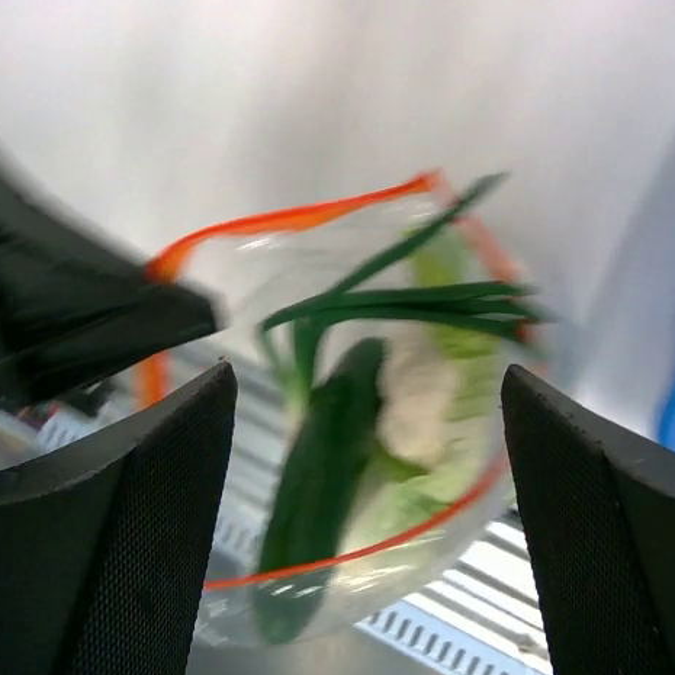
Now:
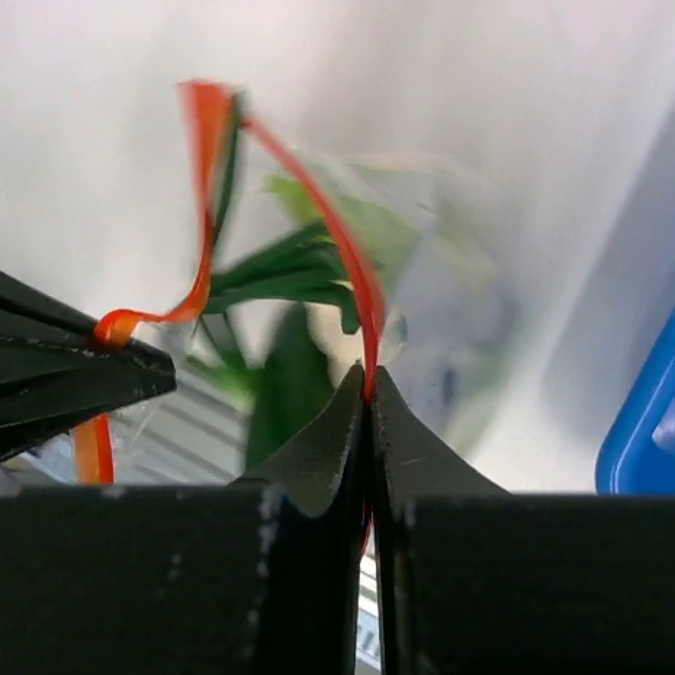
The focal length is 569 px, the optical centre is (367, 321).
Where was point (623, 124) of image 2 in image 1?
[655, 69]
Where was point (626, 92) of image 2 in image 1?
[658, 34]
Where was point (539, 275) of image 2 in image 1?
[566, 234]
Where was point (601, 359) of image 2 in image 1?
[633, 321]
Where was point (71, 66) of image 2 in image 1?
[64, 27]
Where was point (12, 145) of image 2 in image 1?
[4, 114]
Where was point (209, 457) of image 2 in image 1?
hidden
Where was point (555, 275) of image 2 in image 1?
[583, 233]
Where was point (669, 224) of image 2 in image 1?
out of view
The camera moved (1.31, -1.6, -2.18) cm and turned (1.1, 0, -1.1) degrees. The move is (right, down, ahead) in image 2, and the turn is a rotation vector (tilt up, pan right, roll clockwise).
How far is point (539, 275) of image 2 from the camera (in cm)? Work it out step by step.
In image 1: (566, 234)
Lens distortion: small
Corrected for the turn = (566, 234) rotated by (-1.1, 0, 1.1) degrees = (567, 249)
Disparity in x = 567 − 539 = 28 px
Pixels from centre = 567 − 367 = 200 px
Depth = (focal length × move right − pixels from centre × move ahead) / disparity = (569 × 1.31 − 200 × (-2.18)) / 28 = (745.39 − (-436)) / 28 = 1181.39 / 28 = 42.2 cm
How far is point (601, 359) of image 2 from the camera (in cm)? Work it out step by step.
In image 1: (633, 321)
Lens distortion: small
Corrected for the turn = (633, 321) rotated by (-1.1, 0, 1.1) degrees = (633, 337)
Disparity in x = 633 − 601 = 32 px
Pixels from centre = 633 − 367 = 266 px
Depth = (focal length × move right − pixels from centre × move ahead) / disparity = (569 × 1.31 − 266 × (-2.18)) / 32 = (745.39 − (-579.88)) / 32 = 1325.27 / 32 = 41.4 cm
